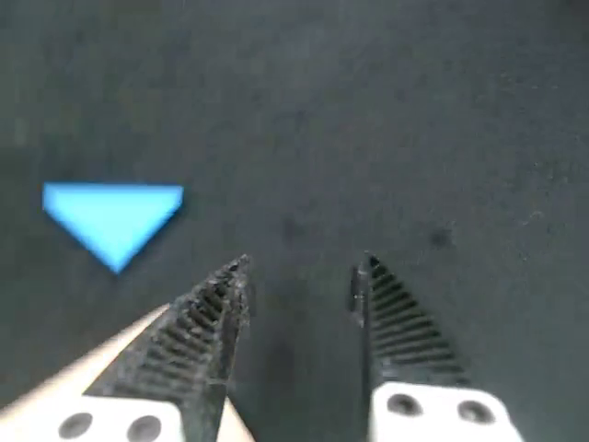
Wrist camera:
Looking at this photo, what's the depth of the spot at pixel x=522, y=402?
22.3cm
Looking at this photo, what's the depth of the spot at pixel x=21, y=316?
15.9cm
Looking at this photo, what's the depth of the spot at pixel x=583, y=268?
24.0cm
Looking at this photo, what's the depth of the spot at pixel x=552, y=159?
23.6cm
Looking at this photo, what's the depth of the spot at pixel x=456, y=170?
21.8cm
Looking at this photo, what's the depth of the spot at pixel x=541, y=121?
23.5cm
